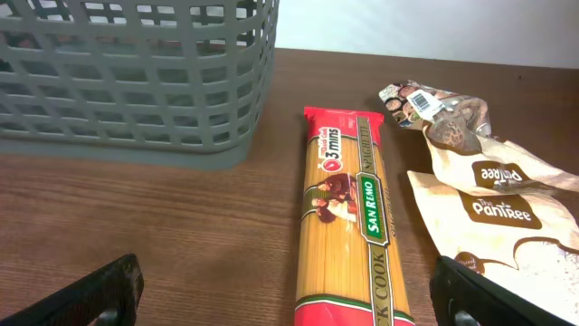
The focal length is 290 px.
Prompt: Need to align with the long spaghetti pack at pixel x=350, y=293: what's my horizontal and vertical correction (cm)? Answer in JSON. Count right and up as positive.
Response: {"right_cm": 4.4, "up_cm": -9.5}

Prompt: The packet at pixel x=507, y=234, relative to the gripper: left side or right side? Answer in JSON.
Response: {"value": "right"}

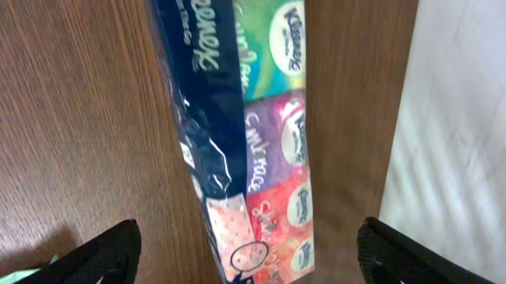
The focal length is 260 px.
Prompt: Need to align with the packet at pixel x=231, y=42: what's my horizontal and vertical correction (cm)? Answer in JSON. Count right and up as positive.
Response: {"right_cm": -1.0, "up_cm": 6.1}

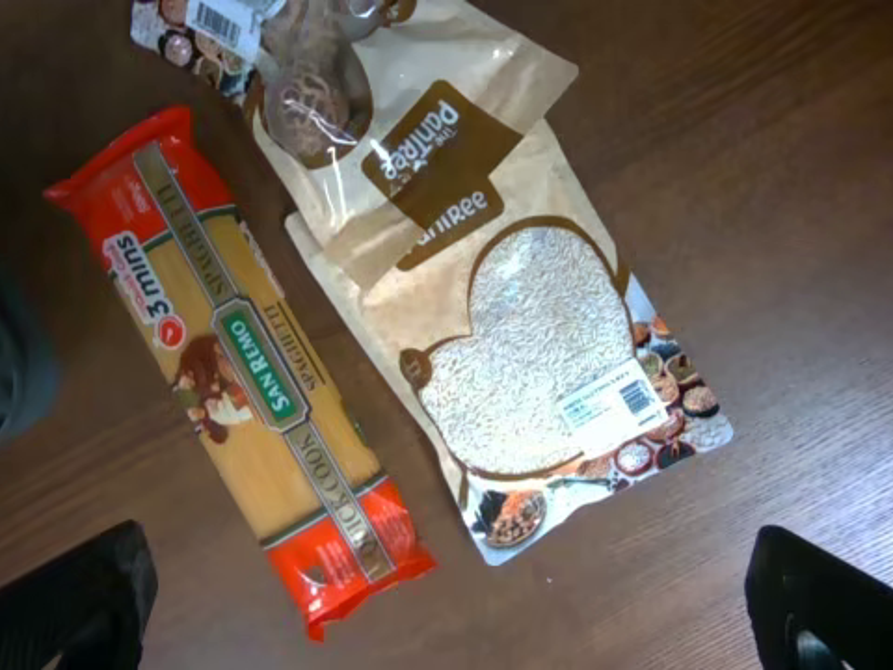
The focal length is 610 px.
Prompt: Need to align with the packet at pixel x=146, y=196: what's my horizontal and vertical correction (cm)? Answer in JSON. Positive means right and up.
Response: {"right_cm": -17.6, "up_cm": 0.0}

